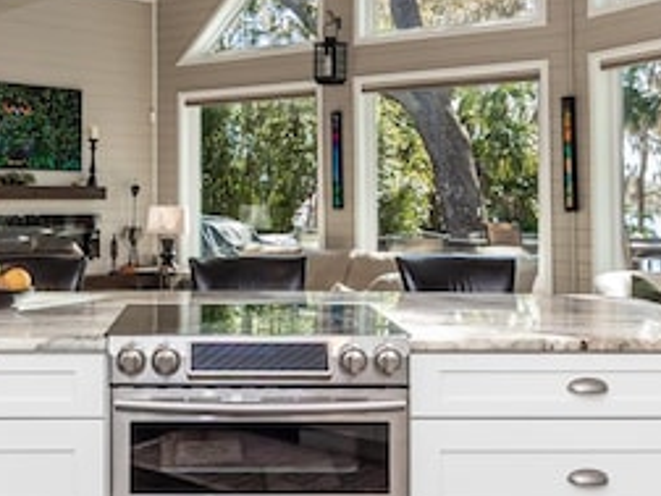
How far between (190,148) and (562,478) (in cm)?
714

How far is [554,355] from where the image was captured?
2289 mm

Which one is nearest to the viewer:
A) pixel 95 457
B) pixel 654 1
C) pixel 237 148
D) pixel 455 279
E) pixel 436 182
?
pixel 95 457

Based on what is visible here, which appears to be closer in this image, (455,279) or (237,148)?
(455,279)

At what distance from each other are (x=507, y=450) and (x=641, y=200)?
451 cm

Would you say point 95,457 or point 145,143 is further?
point 145,143

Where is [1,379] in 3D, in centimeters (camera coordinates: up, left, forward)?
(-33, 84, 217)

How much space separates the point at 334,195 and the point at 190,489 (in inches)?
221

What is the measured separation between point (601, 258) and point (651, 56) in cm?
147

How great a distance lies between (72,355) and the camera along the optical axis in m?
2.17

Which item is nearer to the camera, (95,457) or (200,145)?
(95,457)

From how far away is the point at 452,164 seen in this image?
24.1ft

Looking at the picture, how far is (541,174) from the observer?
675 cm

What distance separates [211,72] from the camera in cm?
863

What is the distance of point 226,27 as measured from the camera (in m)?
8.65

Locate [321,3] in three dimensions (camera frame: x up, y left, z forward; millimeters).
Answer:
(2241, 93, 7785)

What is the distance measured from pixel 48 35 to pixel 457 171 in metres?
4.18

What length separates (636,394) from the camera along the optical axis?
2.30 m

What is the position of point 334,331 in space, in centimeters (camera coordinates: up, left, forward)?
(-21, -1, 226)

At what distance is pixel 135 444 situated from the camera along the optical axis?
7.13ft

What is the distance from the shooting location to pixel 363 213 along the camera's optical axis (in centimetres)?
762

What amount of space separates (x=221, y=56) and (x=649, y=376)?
6927 mm

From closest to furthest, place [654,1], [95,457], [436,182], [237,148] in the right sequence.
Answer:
[95,457], [654,1], [436,182], [237,148]
